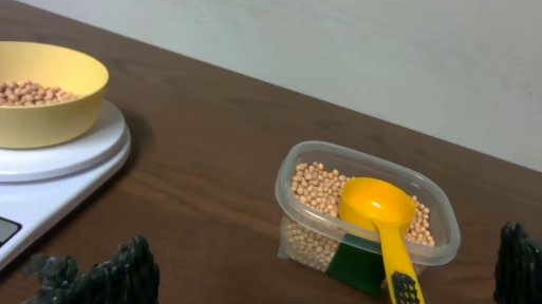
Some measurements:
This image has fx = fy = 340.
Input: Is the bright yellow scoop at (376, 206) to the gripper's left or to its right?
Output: In the photo, the bright yellow scoop at (376, 206) is found to the right of the gripper.
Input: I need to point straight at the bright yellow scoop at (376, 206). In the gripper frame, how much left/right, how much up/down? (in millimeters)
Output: The in-plane displacement from the gripper axis to the bright yellow scoop at (376, 206) amounts to 51 mm to the right and 104 mm down.
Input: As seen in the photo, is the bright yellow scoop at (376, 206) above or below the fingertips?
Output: The bright yellow scoop at (376, 206) appears above the fingertips in the photo.
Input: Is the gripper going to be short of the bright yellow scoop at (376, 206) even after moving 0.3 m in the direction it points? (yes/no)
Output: no
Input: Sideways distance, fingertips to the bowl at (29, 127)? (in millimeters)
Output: Taken left-right from the claw, the bowl at (29, 127) is located 211 mm to the left.
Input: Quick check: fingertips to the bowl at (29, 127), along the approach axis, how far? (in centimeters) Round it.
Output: Depth-wise, along the approach, the bowl at (29, 127) lies in front of the fingers by 16 cm.
